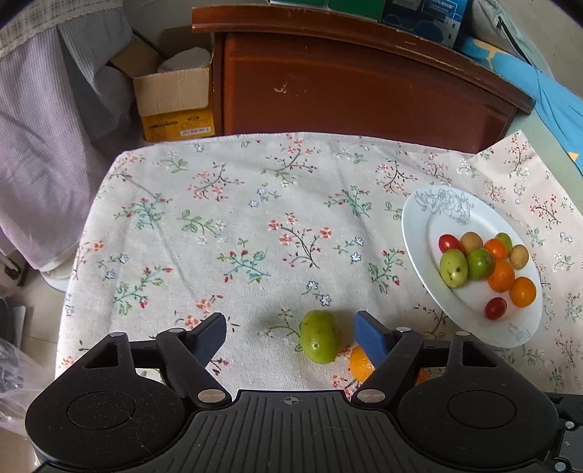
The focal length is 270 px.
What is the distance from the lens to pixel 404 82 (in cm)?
25.8

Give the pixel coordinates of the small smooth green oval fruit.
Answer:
(320, 341)

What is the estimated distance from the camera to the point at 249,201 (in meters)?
0.249

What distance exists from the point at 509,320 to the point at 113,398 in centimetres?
29.2

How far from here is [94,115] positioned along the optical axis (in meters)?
0.288

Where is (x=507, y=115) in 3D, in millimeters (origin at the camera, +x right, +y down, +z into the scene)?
(342, -217, 290)

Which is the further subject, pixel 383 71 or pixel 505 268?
pixel 383 71

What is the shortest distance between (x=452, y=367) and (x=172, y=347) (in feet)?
0.308

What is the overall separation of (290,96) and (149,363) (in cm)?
28.7

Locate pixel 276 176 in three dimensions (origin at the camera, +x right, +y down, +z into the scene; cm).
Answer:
(-1.6, -7.6, 26.9)

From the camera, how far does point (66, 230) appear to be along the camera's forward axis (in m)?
0.357

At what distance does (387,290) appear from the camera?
0.211 m

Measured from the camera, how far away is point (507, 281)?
0.199m

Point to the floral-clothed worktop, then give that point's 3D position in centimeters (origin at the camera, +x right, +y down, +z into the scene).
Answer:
(219, 232), at (-6.2, -1.6, 22.3)

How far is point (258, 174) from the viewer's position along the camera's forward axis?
27.0cm

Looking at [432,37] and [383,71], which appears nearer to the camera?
[383,71]

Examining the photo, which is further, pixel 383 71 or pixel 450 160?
pixel 450 160

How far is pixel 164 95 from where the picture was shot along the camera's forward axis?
13.26 inches

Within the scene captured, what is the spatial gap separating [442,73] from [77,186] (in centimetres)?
54.9
